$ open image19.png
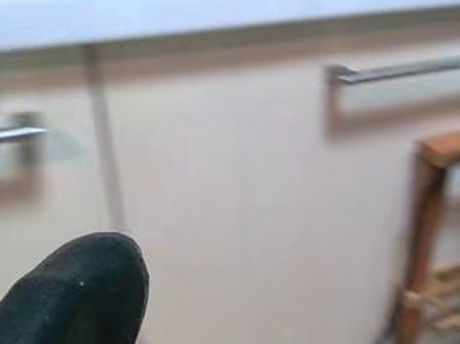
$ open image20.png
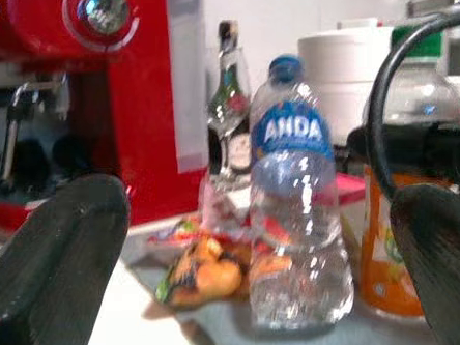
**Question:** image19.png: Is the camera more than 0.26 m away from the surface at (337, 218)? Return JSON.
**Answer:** {"answer": true}

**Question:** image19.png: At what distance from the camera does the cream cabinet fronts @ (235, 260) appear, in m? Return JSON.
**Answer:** {"answer_m": 0.520}

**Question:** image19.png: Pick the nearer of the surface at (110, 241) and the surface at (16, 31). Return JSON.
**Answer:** {"answer": "surface at (110, 241)"}

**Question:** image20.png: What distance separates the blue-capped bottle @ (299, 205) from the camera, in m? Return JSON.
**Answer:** {"answer_m": 0.261}

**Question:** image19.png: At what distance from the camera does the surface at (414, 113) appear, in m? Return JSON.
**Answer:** {"answer_m": 0.521}

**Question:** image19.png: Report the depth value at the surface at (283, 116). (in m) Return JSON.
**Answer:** {"answer_m": 0.473}

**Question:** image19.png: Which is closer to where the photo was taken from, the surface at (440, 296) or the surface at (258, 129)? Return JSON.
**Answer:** {"answer": "surface at (258, 129)"}

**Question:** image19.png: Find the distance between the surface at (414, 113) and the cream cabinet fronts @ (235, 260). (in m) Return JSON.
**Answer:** {"answer_m": 0.209}

